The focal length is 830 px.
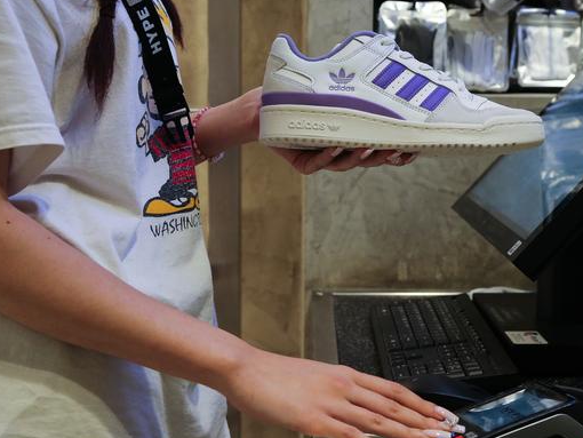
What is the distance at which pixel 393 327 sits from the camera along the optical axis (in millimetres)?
1252

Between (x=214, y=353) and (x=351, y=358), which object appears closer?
(x=214, y=353)

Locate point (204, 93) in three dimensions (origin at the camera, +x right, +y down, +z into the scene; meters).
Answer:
(-0.23, -0.33, 2.18)

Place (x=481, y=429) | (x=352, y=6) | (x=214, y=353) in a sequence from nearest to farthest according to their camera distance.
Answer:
(x=214, y=353)
(x=481, y=429)
(x=352, y=6)

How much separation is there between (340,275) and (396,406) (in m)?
1.09

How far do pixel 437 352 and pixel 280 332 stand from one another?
935 mm

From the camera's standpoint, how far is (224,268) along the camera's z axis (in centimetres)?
214

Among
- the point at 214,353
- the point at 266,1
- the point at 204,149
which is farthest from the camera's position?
the point at 266,1

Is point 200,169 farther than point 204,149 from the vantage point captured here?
Yes

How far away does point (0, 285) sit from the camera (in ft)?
1.83

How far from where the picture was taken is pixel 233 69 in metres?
2.03

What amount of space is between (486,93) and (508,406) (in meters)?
1.09

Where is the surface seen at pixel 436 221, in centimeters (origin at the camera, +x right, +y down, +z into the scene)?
(28, 0, 164)

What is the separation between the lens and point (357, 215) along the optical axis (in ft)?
5.39

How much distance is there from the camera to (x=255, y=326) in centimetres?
207

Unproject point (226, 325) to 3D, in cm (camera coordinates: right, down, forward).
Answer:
(-17, 27, 215)

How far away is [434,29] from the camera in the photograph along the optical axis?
1794 mm

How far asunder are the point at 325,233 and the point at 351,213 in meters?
0.07

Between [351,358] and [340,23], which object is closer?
[351,358]

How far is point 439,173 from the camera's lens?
1626mm

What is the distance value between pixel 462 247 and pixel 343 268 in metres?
0.23

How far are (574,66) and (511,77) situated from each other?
0.14 m

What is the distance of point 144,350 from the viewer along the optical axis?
1.85 ft
